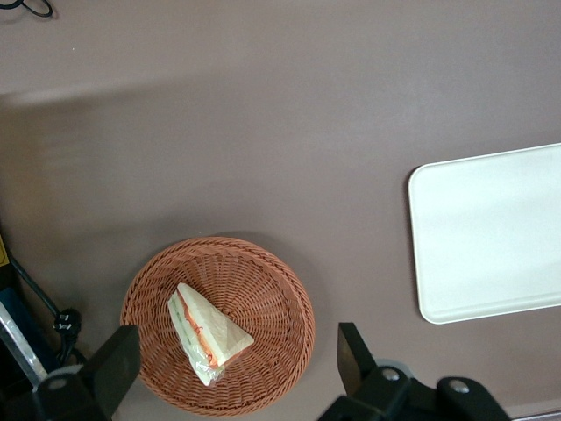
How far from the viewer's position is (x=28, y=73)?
1.644 feet

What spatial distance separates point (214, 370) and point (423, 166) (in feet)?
1.383

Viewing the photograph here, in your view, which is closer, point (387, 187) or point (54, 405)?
point (54, 405)

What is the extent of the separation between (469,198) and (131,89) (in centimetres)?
54.4

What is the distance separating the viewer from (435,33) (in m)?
0.495

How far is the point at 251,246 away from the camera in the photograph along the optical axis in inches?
19.19

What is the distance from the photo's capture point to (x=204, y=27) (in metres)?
0.492

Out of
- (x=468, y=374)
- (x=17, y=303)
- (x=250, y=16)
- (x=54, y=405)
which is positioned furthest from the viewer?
(x=468, y=374)

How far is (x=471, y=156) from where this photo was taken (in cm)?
52.3

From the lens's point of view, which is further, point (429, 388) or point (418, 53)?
point (418, 53)

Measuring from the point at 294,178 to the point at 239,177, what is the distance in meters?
0.084

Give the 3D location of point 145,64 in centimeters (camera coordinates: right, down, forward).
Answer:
(-20.4, -22.3, 49.9)

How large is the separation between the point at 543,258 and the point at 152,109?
66.1 cm

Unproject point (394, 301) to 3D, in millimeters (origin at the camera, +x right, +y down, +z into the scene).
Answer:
(184, 143, 563)

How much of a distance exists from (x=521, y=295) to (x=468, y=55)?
1.286ft

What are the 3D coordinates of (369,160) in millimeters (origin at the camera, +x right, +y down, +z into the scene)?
(133, -84, 524)

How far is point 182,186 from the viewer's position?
20.81 inches

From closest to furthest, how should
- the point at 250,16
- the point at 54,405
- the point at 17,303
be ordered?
the point at 54,405, the point at 250,16, the point at 17,303

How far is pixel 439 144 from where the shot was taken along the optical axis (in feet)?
1.706

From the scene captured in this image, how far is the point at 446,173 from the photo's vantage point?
0.525 metres

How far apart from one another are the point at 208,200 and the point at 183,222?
5.3 centimetres

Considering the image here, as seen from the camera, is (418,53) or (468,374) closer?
(418,53)

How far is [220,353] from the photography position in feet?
1.461
